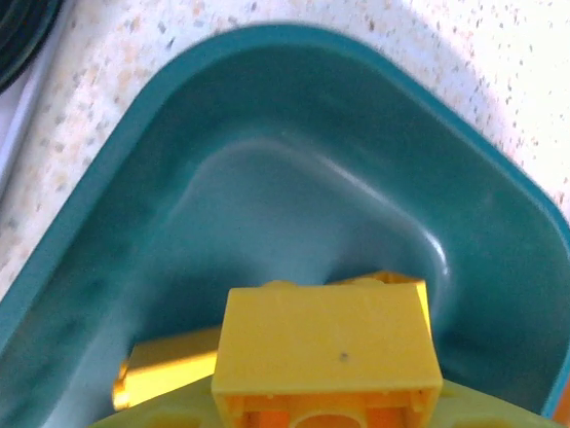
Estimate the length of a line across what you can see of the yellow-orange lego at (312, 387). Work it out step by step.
Real size ≈ 3.3 cm
Edges: (213, 387), (440, 387)
Size in pixels = 440 − 213 = 227 px
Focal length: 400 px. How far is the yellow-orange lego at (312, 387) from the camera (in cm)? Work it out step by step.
Depth = focal length × real size ÷ size in pixels = 400 × 3.3 ÷ 227 = 5.8 cm
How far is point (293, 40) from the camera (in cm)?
10.2
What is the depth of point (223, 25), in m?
0.157
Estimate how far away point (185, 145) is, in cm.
13.7
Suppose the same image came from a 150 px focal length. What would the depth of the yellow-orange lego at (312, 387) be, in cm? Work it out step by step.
Depth = focal length × real size ÷ size in pixels = 150 × 3.3 ÷ 227 = 2.2 cm
